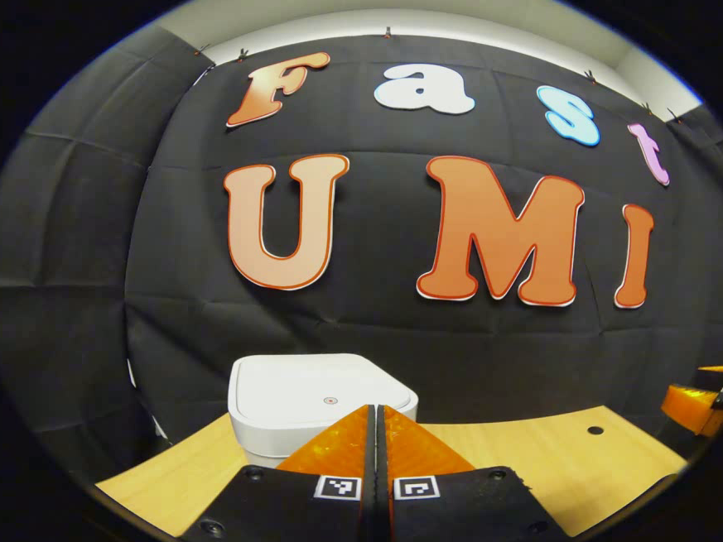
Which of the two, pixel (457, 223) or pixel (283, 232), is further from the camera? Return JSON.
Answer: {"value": "pixel (283, 232)"}
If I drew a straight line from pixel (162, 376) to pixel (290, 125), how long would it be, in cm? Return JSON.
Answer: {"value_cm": 97.4}
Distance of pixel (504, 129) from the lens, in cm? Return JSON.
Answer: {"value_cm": 48.8}
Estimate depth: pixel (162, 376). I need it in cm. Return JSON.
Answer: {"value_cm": 64.4}
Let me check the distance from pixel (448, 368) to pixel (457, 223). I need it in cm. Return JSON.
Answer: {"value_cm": 38.4}
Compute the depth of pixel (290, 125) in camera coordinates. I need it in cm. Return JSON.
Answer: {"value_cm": 59.3}
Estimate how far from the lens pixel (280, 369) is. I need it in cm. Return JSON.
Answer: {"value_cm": 37.3}
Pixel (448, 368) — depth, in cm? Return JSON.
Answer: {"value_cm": 57.1}
